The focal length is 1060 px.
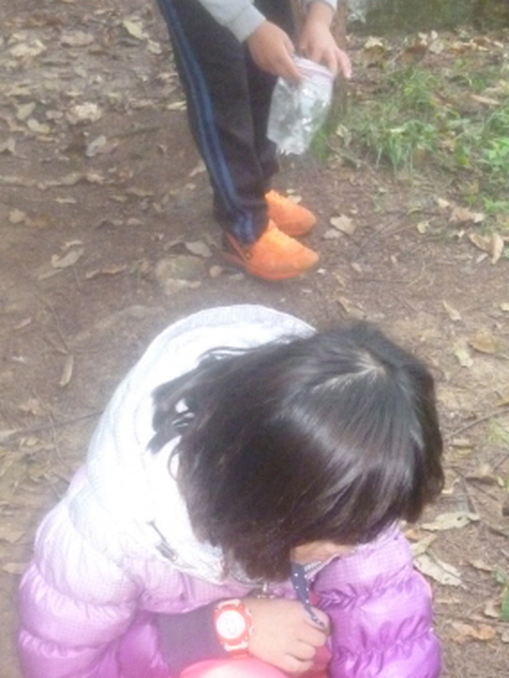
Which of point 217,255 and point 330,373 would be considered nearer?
point 330,373

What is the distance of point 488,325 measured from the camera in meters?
3.61

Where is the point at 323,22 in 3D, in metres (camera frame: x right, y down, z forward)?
(0.22, -0.99, 3.36)

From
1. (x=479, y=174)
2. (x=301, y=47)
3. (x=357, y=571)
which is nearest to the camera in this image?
(x=357, y=571)

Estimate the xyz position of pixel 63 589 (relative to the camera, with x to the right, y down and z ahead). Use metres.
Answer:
(-0.35, 0.46, 1.96)

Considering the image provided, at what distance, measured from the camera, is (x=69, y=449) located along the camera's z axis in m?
3.15

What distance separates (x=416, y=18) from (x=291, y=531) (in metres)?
4.65

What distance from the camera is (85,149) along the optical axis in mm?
4758

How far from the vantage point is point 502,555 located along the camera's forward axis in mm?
2742

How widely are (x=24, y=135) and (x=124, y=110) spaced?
488mm

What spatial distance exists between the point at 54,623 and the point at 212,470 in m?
0.58

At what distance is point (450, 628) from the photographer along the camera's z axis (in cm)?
255

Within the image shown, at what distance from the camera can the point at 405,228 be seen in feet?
13.4

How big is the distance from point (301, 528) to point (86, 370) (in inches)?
77.8

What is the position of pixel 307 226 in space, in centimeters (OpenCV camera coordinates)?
(20, -42, 395)

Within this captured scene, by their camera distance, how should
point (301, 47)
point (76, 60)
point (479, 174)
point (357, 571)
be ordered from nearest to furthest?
point (357, 571) < point (301, 47) < point (479, 174) < point (76, 60)

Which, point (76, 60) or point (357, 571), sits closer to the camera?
point (357, 571)

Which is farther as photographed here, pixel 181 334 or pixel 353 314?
pixel 353 314

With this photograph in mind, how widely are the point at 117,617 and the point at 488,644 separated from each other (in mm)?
992

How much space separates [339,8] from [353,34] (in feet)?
4.81

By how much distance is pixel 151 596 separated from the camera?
79.8 inches

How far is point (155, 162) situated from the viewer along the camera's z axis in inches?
180

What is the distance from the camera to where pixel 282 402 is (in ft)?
4.97
